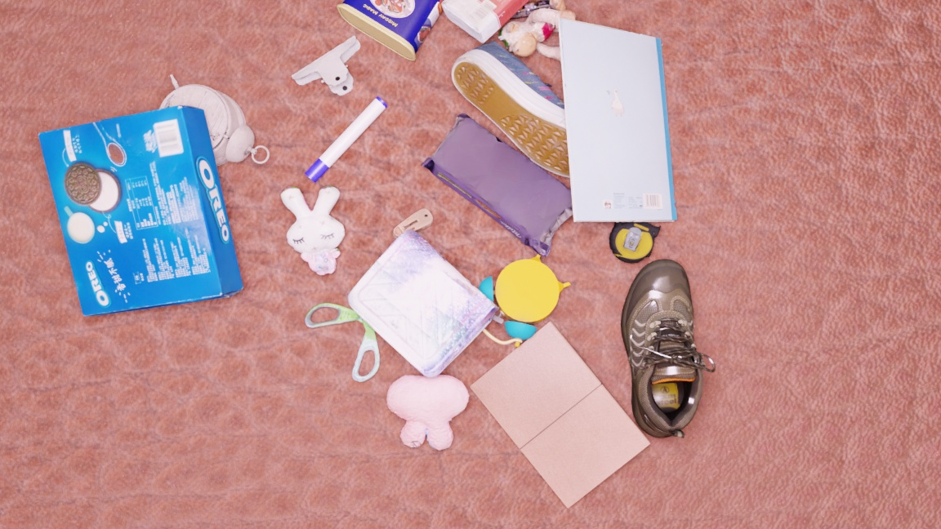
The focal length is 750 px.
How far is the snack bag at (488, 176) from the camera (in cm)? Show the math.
Edge pixels: (444, 138), (559, 225)
True size ≈ 19.1 cm
Size in pixels = √((559 − 444)² + (225 − 138)²) = 144 px
Depth = focal length × true size ÷ size in pixels = 750 × 19.1 ÷ 144 = 99.5 cm
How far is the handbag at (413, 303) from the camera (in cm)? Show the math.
Edge pixels: (375, 261), (467, 347)
True size ≈ 16.2 cm
Size in pixels = √((467 − 375)² + (347 − 261)²) = 126 px
Depth = focal length × true size ÷ size in pixels = 750 × 16.2 ÷ 126 = 96.4 cm
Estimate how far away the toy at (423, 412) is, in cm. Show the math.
Edge pixels: (386, 400), (469, 400)
True size ≈ 10.9 cm
Size in pixels = 469 − 386 = 83 px
Depth = focal length × true size ÷ size in pixels = 750 × 10.9 ÷ 83 = 98.5 cm
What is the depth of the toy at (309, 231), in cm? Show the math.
Edge pixels: (321, 188), (333, 273)
True size ≈ 11.3 cm
Size in pixels = √((333 − 321)² + (273 − 188)²) = 86 px
Depth = focal length × true size ÷ size in pixels = 750 × 11.3 ÷ 86 = 98.5 cm
